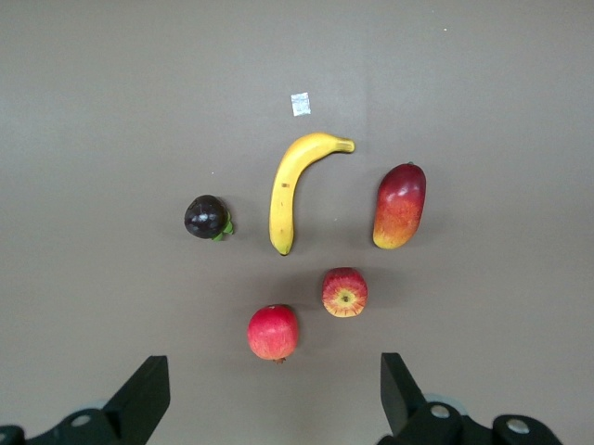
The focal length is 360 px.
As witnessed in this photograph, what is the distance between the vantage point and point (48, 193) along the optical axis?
55.7cm

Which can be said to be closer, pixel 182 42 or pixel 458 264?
pixel 182 42

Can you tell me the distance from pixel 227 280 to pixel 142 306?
0.152 metres

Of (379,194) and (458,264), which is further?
(458,264)

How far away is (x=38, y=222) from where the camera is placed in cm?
56.8

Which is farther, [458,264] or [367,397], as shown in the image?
[367,397]

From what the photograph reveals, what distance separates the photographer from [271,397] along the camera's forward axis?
0.602 m

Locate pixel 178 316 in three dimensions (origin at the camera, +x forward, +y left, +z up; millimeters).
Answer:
(584, 198, -147)

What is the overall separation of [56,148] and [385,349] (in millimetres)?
597

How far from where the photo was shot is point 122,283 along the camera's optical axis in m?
0.580

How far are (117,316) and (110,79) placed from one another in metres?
0.372

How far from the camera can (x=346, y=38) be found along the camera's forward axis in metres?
0.487

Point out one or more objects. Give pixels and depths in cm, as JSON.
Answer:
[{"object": "small pale tag", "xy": [299, 105], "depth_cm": 50.8}, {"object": "banana", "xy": [292, 188], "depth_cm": 50.0}, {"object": "apple", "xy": [343, 292], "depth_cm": 49.5}]

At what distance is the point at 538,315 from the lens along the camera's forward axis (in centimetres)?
54.3

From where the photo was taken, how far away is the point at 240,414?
613 mm

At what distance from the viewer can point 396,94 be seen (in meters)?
0.497

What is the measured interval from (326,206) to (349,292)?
130mm

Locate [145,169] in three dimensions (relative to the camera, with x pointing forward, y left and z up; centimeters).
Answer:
(53.9, 23.3, 8.6)
